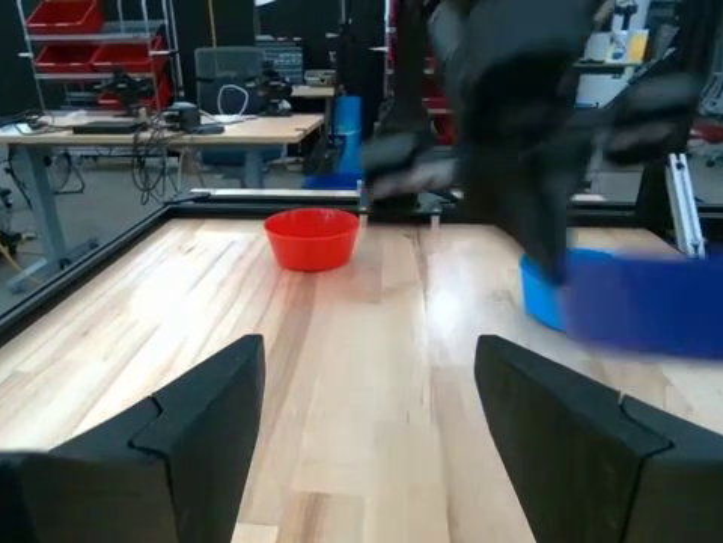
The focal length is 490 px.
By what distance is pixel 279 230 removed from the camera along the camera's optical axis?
620 mm

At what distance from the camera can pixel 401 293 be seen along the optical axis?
53.2 centimetres

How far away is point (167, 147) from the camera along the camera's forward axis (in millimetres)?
2070

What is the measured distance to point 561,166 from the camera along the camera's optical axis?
10.10 inches

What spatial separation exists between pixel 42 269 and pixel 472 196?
288.4 centimetres

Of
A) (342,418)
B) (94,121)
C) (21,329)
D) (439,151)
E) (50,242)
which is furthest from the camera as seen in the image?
(50,242)

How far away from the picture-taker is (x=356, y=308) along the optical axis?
497mm

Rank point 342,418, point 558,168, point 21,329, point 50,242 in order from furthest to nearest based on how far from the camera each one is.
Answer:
point 50,242 → point 21,329 → point 342,418 → point 558,168

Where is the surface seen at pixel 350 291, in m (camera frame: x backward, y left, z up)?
(-0.529, 0.013, -0.022)

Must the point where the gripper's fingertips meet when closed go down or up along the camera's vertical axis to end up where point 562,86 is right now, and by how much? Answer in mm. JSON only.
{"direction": "up", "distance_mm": 117}

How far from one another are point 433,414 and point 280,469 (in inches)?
4.60

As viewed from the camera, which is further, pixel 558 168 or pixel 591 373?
pixel 591 373

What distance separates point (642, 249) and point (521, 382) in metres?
0.67

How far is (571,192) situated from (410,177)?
9.0 cm

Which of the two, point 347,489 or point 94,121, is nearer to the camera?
point 347,489

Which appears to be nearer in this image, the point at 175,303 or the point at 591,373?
the point at 591,373

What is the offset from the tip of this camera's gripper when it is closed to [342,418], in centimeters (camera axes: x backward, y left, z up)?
(-23.4, 1.7, -8.4)

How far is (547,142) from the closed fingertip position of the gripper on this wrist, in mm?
197

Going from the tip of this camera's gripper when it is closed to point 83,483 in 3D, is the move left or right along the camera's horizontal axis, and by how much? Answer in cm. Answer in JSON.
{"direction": "left", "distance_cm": 2.7}

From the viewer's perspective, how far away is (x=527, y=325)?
0.47 metres

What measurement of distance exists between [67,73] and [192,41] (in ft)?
3.13

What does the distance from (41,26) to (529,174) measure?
443.2 cm

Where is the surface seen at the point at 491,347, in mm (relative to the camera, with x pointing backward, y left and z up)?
(-100, -26, -15)

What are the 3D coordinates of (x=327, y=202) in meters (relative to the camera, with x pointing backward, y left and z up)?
(-0.799, 0.057, 0.112)

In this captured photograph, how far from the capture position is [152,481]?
0.177 feet

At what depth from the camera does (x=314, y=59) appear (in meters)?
3.85

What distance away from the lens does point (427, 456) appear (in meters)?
0.32
